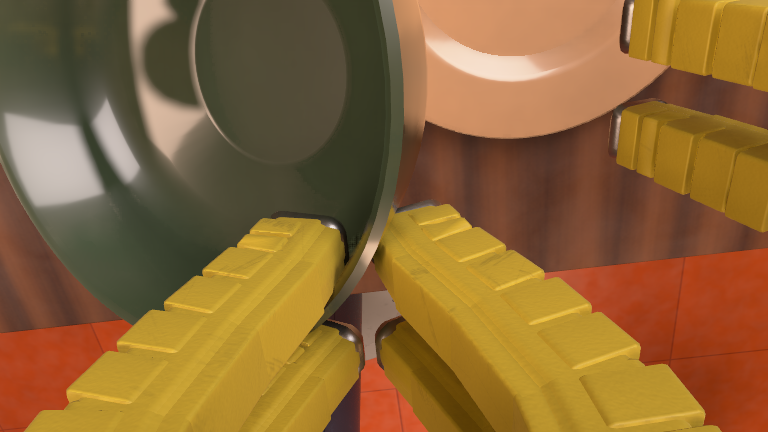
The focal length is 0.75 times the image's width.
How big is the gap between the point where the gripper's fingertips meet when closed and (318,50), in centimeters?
7.3

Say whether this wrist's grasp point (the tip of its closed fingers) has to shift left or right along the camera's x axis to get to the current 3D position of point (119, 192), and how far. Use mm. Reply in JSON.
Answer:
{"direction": "left", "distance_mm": 84}

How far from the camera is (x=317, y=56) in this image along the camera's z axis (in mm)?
170

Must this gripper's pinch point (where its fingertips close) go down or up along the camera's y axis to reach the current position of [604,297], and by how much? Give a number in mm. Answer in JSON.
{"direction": "down", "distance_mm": 180}

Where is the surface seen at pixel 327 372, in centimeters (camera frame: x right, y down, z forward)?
(-1.3, 3.6, 13.4)

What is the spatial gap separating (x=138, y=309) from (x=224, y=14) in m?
0.09

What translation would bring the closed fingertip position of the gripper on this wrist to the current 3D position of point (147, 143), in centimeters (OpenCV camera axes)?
(-7.7, -4.4, 5.6)

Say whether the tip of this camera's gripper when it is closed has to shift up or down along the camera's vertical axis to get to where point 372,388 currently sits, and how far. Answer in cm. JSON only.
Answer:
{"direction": "down", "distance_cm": 43.8}

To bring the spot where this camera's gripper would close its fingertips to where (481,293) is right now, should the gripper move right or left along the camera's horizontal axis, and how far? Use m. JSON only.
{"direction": "right", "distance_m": 0.022}

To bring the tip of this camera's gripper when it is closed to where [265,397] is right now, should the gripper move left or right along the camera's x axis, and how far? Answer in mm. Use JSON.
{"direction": "left", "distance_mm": 21}

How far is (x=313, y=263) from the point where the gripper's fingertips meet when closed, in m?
0.03

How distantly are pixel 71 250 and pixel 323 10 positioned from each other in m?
0.11

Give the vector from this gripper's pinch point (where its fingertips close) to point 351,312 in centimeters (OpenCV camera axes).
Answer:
(-5.7, 16.5, 96.6)

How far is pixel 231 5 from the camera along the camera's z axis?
18.0 centimetres

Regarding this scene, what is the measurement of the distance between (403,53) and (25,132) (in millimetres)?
139

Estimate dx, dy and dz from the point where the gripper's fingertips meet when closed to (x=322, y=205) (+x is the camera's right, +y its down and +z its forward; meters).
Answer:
(-0.014, -0.022, 0.031)

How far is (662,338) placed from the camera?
148.9 cm

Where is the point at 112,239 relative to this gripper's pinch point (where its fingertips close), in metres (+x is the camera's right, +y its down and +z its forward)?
(-0.082, -0.011, 0.042)

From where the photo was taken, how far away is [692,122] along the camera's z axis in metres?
0.14

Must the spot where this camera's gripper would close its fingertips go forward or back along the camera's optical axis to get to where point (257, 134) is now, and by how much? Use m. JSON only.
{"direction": "forward", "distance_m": 0.045}
